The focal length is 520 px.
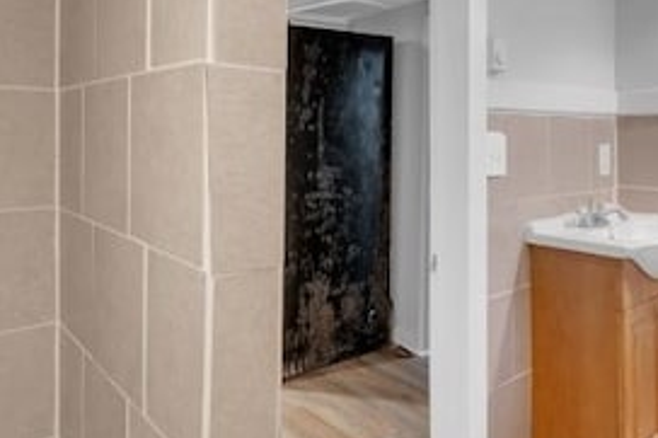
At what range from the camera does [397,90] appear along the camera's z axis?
10.3 ft

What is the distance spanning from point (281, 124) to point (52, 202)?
30.4 inches

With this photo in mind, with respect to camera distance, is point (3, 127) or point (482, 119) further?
point (482, 119)

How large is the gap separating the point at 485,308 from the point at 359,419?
106 centimetres

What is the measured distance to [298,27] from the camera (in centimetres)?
251

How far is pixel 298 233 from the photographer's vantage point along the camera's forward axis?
2.78 meters

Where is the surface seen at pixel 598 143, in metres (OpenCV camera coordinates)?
(1.12, -0.34, 2.15)

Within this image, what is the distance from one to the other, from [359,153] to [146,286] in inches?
87.6

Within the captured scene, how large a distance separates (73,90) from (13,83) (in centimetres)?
15

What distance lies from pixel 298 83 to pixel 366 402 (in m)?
1.59

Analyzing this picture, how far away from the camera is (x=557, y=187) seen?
1.99 metres

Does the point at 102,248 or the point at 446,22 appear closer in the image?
the point at 102,248

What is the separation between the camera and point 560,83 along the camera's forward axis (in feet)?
6.38

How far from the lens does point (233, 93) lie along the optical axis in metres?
0.64

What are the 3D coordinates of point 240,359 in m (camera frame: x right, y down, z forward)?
(-0.12, 0.17, 0.72)

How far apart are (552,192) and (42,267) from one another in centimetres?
169

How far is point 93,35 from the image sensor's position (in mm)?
956

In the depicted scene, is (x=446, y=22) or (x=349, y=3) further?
(x=349, y=3)

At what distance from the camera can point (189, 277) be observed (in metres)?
0.71

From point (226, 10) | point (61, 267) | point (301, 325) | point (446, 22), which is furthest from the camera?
point (301, 325)

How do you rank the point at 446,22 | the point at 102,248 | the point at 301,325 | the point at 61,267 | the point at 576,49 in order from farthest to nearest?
the point at 301,325 > the point at 576,49 > the point at 446,22 > the point at 61,267 > the point at 102,248

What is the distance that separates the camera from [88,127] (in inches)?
39.9

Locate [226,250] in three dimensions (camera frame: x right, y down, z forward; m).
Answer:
(-0.13, 0.03, 0.67)
